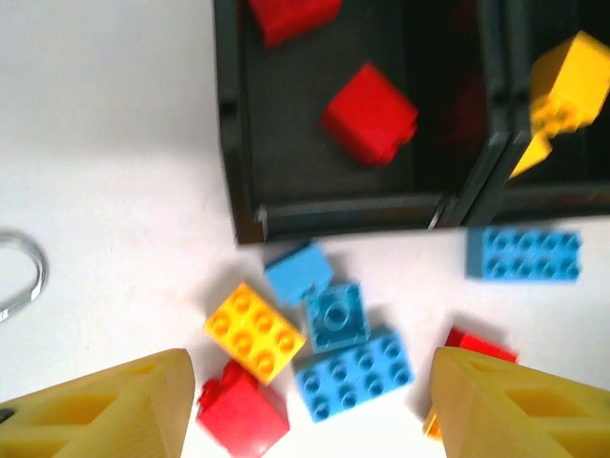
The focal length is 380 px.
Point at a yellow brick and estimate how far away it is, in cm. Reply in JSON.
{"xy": [254, 334], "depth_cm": 20.2}
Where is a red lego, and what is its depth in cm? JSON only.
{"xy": [369, 116], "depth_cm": 19.7}
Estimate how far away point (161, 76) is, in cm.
21.5
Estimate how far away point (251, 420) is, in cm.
19.0
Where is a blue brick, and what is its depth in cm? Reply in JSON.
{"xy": [502, 253], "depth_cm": 22.1}
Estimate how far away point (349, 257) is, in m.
0.23
